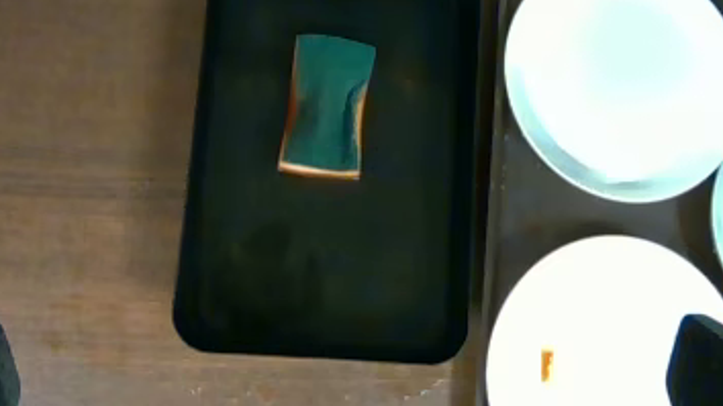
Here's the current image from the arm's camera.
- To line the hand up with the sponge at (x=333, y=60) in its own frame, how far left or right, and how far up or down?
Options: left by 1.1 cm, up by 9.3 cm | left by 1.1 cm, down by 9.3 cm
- left by 1.1 cm, down by 9.3 cm
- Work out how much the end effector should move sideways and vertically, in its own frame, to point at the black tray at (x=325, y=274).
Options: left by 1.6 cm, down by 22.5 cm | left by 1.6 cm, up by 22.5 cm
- left by 1.6 cm, down by 22.5 cm
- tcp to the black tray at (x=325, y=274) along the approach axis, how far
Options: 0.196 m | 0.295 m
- 0.295 m
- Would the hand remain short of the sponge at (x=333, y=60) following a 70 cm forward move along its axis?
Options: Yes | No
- No
